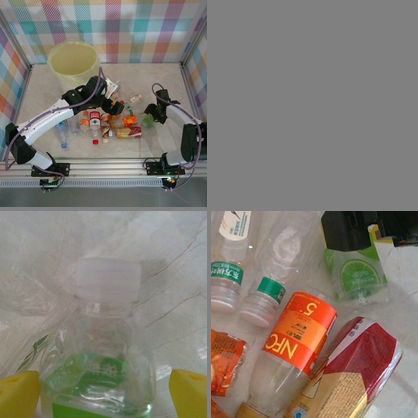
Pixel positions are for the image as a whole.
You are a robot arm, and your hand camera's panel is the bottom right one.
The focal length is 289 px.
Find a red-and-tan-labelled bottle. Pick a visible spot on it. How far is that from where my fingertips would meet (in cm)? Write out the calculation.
Where the fingertips would meet: at (289, 398), depth ≈ 9.3 cm
Red-and-tan-labelled bottle: at (350, 383), depth ≈ 28.4 cm
Ahead = object depth - fingertip depth = 28.4 - 9.3 = 19.1 cm
Right of the fingertips ≈ 6.2 cm
Down from the fingertips ≈ 5.8 cm
Total distance = √(ahead² + right² + down²) = √(19.1² + 6.2² + 5.8²) = 20.9 cm
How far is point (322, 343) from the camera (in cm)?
30.5
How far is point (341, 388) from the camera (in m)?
0.281
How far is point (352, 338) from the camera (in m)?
0.305
